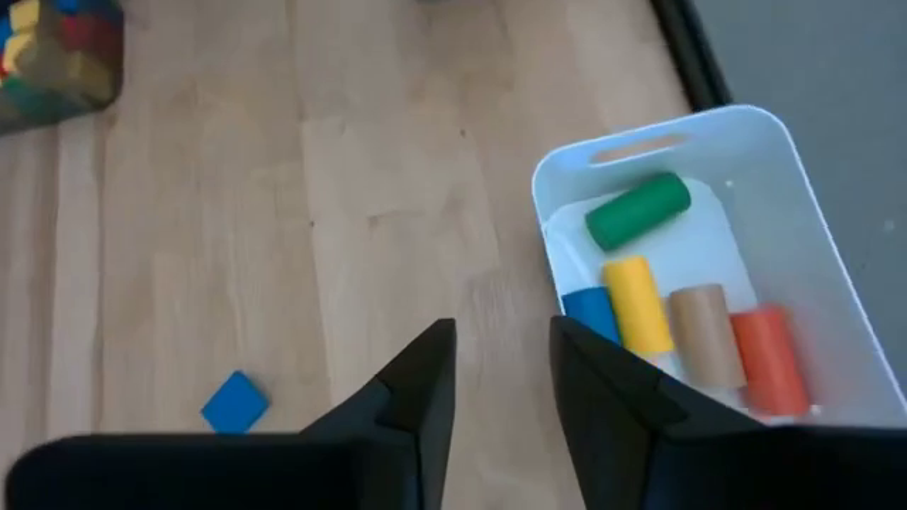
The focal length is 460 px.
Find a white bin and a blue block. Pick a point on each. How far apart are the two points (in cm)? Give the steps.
White bin: at (763, 252), depth ~ 28.1 cm
Blue block: at (234, 408), depth ~ 31.6 cm
Difference in the image plane ~ 35.9 cm
Depth difference = 31.6 - 28.1 = 3.5 cm
Straight-line distance = sqrt(difference in the image plane**2 + depth difference**2) = sqrt(35.9**2 + 3.5**2) = 36.1 cm
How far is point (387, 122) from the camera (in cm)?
37.4
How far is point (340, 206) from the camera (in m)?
0.363
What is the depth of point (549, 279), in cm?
32.4
